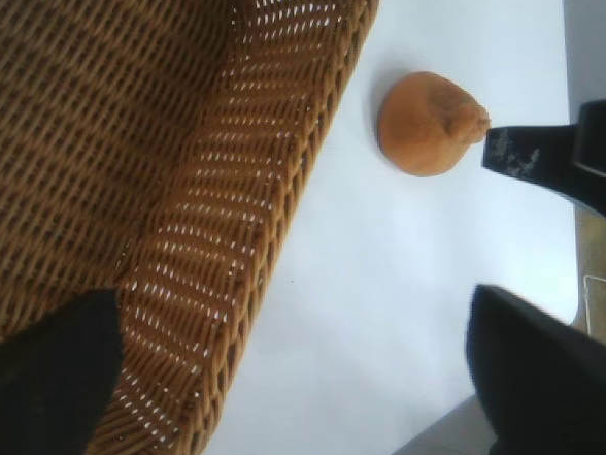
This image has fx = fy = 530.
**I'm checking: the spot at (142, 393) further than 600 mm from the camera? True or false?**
false

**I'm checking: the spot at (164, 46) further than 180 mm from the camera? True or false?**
true

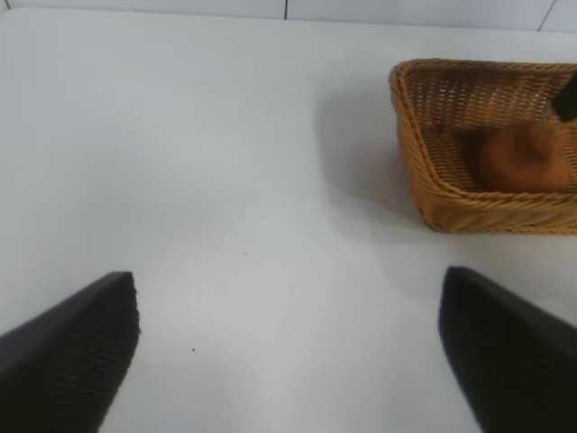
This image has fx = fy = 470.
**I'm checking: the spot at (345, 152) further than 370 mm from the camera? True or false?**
true

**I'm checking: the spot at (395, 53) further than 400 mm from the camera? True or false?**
true

